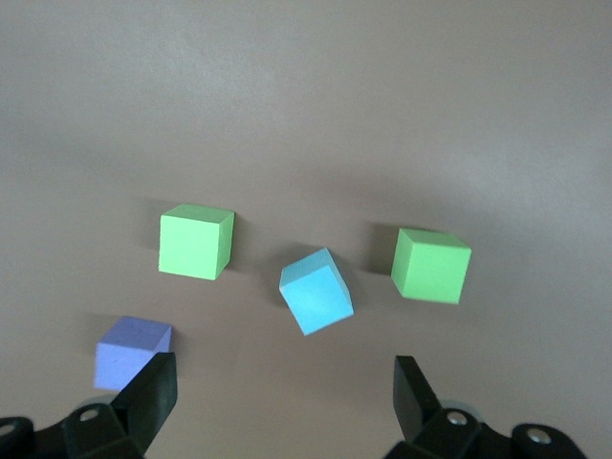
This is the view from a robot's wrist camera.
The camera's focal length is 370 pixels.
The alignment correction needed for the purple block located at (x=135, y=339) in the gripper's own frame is 19 cm to the left and 8 cm down.
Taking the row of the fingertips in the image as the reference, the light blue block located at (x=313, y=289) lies above it.
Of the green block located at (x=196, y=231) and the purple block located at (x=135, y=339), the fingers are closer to the green block.
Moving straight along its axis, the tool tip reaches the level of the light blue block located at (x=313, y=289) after 22 cm.
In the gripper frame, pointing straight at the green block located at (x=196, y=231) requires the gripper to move up.
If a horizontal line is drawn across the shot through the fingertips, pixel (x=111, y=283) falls above it.
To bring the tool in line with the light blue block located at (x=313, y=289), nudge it right.
